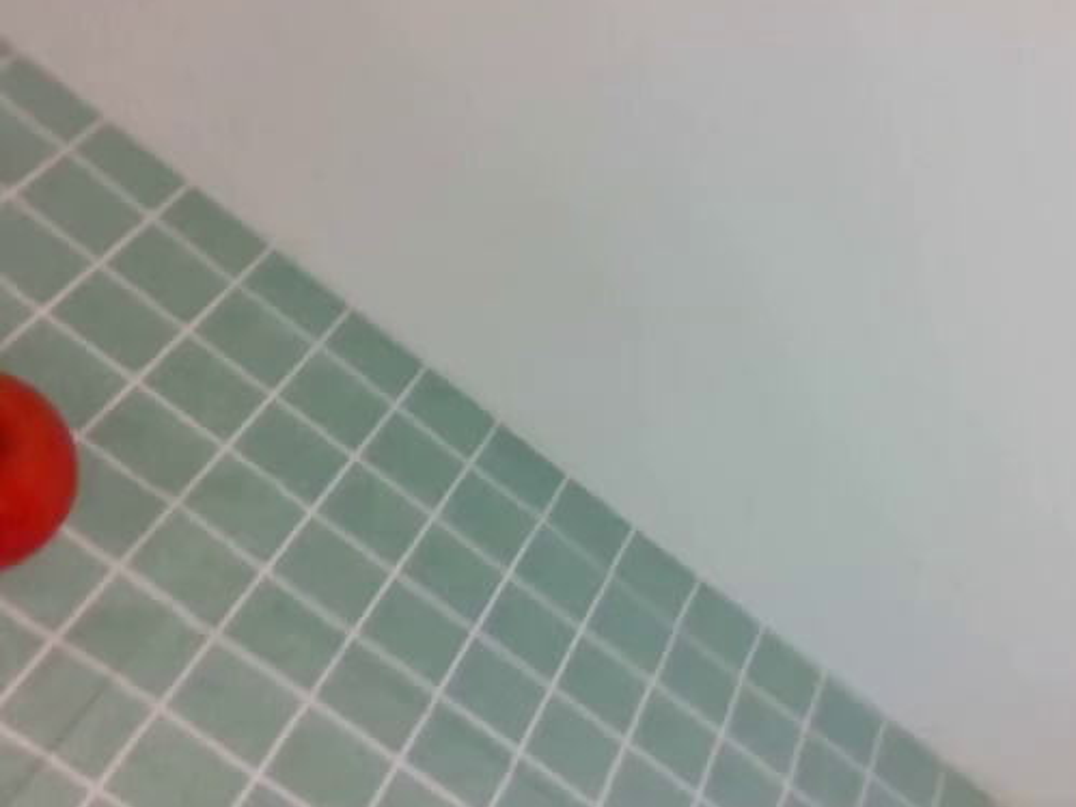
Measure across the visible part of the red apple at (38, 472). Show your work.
Actual size ≈ 5.8 cm
Edges: (38, 393), (38, 549)
Apparent size = 549 - 393 = 156 px
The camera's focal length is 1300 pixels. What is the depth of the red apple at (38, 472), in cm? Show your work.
Distance from the camera = focal length × actual size / apparent size = 1300 × 5.8 / 156 = 48.3 cm
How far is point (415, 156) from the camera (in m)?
0.613
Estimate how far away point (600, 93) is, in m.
0.559
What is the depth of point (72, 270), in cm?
59.2
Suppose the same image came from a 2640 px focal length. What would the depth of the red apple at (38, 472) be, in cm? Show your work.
Distance from the camera = focal length × actual size / apparent size = 2640 × 5.8 / 156 = 98.2 cm
